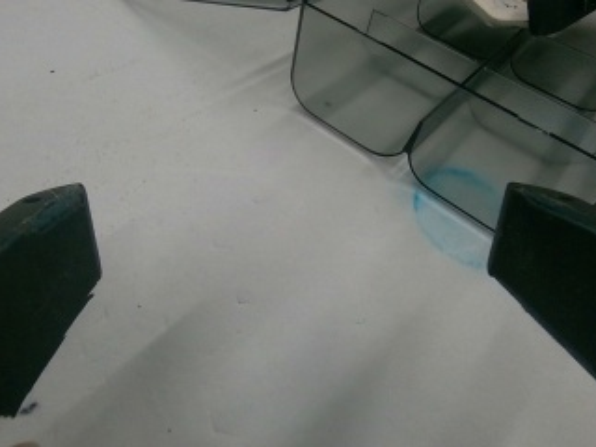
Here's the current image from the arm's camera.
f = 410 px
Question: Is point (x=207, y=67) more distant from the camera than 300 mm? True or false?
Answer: False.

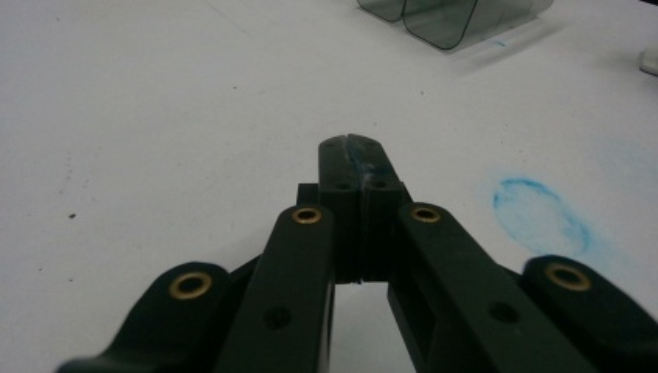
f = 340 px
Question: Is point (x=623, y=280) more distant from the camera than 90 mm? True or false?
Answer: True.

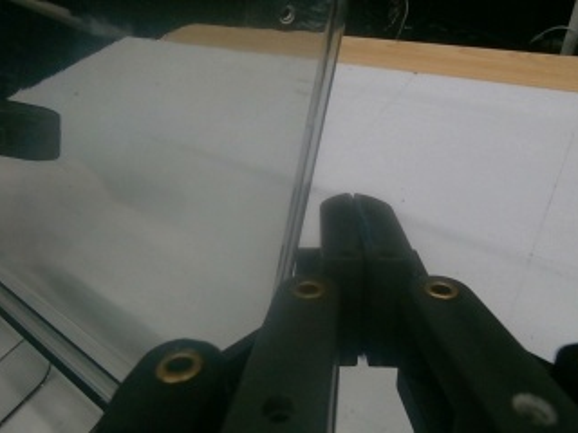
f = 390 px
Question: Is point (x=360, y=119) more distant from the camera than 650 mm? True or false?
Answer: False.

